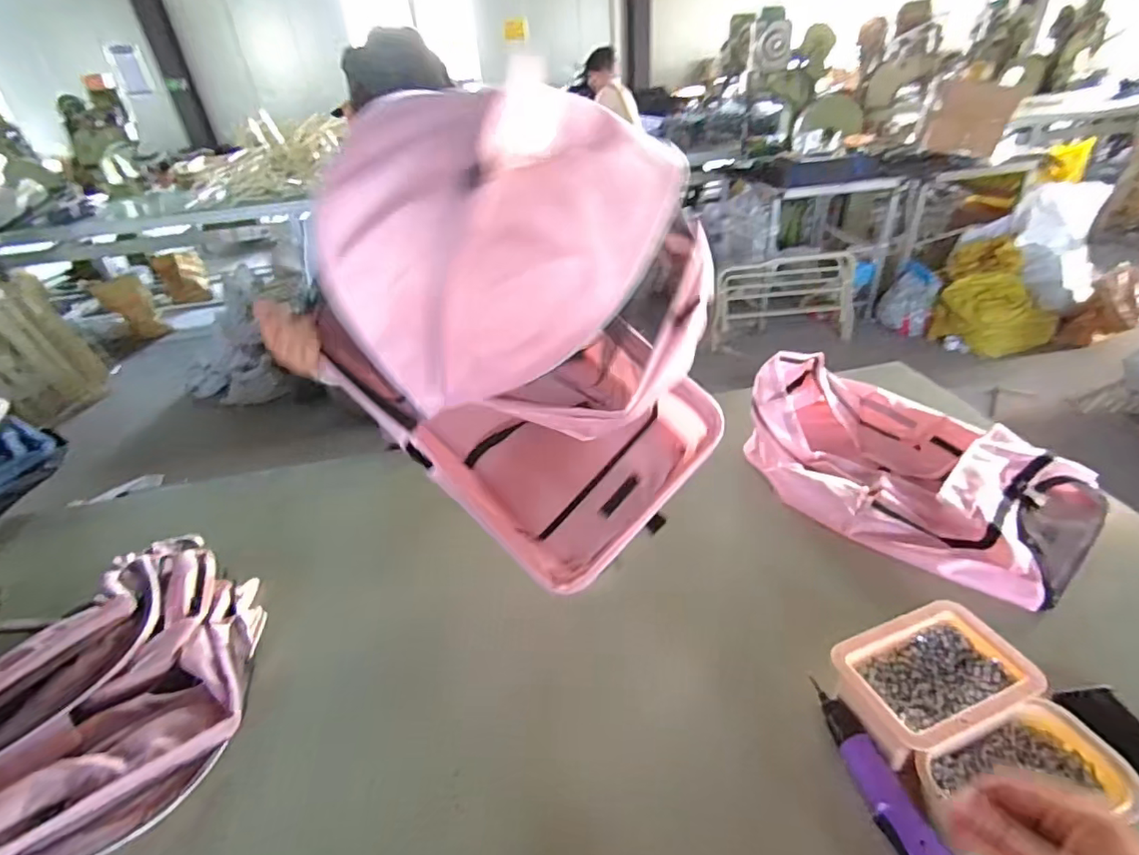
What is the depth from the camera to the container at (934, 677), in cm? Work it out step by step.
Opposite edges: (854, 715), (1002, 637)
Physical size across the view ~ 20.7 cm
Size in pixels = sqrt((1002 - 854)**2 + (715 - 637)**2) = 167 px
Focal length ~ 540 px
Distance = focal length * physical size / size in pixels = 540 * 20.7 / 167 = 66.9 cm
